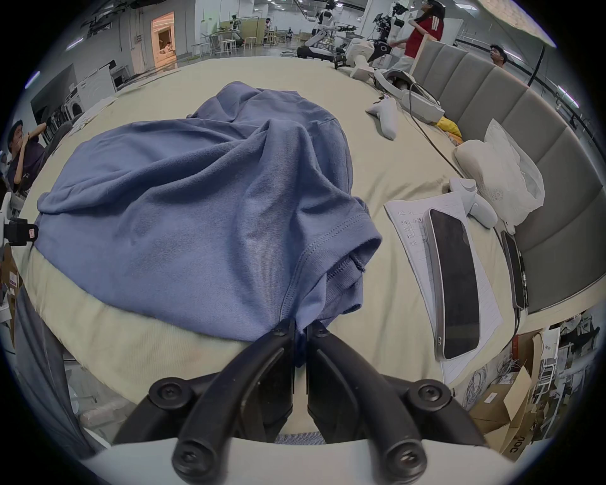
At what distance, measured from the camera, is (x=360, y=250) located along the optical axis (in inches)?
4.76

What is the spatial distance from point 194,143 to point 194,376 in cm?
22.8

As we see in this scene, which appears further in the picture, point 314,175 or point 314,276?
point 314,175

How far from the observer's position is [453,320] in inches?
4.78

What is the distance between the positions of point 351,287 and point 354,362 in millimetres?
62

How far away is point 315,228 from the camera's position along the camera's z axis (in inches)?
4.71

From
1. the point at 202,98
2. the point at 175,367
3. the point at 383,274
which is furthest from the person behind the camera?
the point at 202,98

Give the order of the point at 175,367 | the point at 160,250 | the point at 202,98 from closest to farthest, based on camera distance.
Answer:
the point at 175,367 → the point at 160,250 → the point at 202,98

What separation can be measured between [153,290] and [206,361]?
64mm

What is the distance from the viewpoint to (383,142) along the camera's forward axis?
240 mm

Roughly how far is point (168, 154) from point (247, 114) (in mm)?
118

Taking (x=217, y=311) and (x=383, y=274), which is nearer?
(x=217, y=311)

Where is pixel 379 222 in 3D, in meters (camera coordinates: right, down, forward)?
(0.076, -0.021, 0.166)

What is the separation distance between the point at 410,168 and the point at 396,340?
0.233m

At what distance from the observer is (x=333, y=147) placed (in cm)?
16.2

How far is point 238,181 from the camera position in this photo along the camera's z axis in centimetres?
14.3

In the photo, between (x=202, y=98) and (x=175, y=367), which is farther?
(x=202, y=98)

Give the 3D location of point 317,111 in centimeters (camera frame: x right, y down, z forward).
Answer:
(2.0, -18.1, 20.4)

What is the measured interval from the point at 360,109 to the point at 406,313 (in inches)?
14.48

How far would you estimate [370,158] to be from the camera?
0.211m

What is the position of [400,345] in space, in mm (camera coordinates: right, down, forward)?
(80, 84, 118)

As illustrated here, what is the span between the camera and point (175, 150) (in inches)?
6.06

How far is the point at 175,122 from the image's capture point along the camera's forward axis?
15.8 centimetres
